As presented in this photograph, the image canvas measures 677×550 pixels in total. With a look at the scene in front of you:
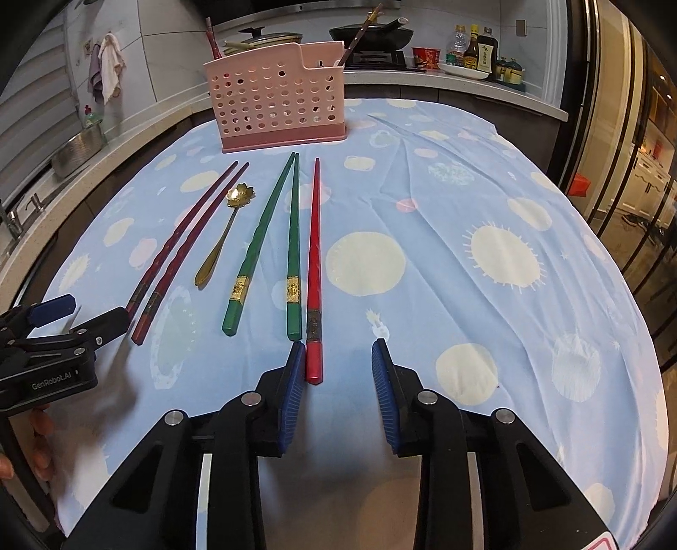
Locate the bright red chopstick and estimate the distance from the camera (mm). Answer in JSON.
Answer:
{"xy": [314, 270], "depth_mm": 163}

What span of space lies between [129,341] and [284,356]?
0.385 feet

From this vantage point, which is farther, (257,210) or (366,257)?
(257,210)

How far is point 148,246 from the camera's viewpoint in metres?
0.198

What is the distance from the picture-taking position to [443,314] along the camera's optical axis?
0.456ft

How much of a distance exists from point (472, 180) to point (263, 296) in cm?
23.3

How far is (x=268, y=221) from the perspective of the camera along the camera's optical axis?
0.658 ft

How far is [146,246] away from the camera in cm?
19.9

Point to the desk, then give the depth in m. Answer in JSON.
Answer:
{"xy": [487, 203], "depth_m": 0.207}

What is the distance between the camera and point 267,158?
0.288 meters

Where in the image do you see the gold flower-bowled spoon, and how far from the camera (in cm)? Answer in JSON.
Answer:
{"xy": [224, 236], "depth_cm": 19.4}

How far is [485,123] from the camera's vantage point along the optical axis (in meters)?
0.419

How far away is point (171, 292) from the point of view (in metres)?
0.160

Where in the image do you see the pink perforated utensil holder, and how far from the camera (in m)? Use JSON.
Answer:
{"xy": [279, 109], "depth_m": 0.279}

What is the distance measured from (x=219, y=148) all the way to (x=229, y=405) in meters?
0.405

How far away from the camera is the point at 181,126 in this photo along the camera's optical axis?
607 millimetres

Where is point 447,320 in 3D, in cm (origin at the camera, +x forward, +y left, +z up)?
(13.6, -5.9, -2.0)

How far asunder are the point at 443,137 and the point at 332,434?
388 millimetres

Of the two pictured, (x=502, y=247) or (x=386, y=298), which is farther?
(x=502, y=247)

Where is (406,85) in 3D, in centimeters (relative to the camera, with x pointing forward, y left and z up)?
(59.0, -19.5, 58.7)

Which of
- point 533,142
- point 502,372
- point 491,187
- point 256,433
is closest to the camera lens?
point 256,433
